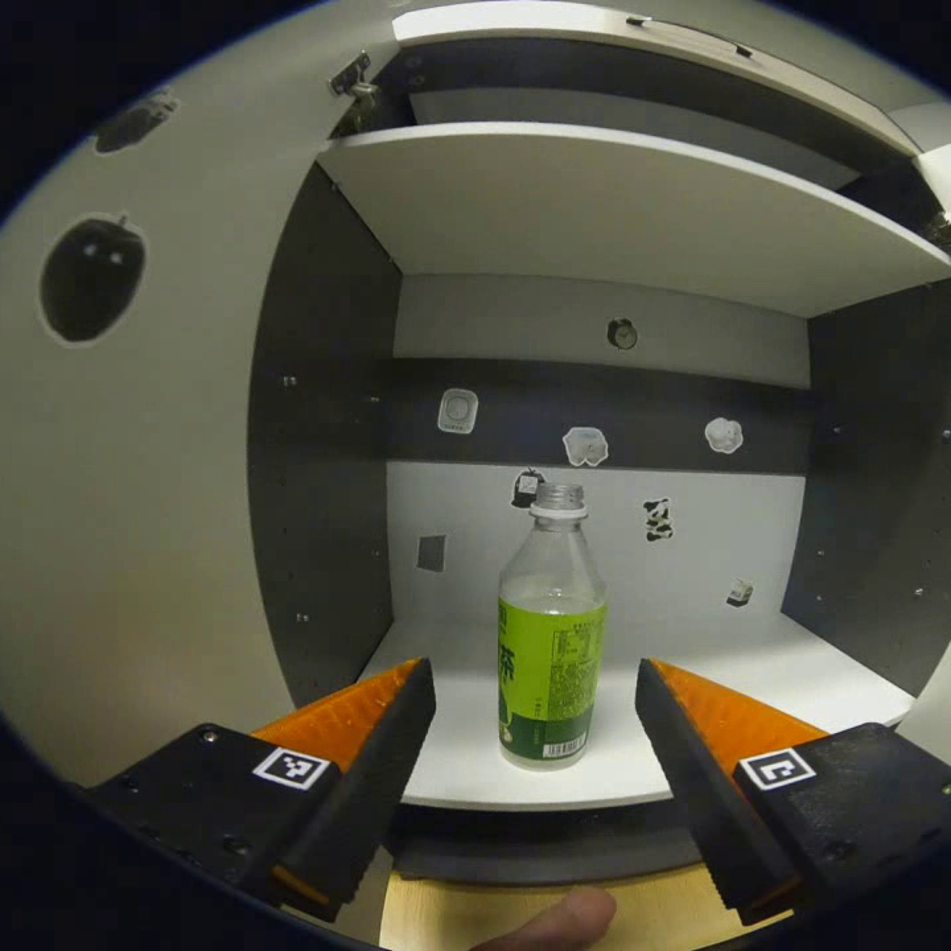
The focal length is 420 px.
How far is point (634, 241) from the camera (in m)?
0.301
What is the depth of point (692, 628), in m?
0.446
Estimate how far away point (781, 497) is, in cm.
44.9
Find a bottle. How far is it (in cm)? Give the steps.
Location: (548, 579)
Endpoints: (499, 626), (604, 626)
Apparent span = 604 - 499 = 105 px
True span ~ 5.6 cm
Depth = focal length * true span / apparent span = 420 * 5.6 / 105 = 22.4 cm
